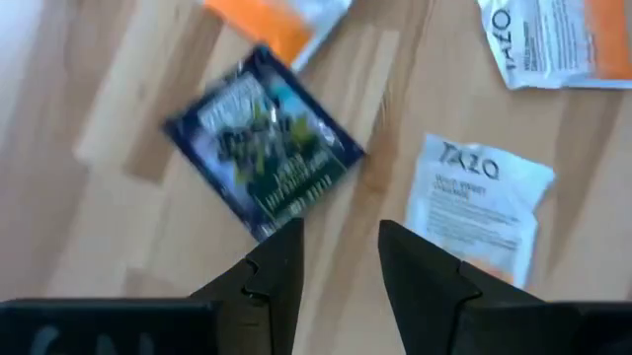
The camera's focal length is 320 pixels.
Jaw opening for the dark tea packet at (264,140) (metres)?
~0.064 m
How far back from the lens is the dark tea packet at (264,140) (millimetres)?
~152 mm
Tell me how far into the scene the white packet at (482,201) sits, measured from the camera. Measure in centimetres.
~15.4 cm
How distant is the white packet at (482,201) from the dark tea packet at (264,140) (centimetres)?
~10.9 cm
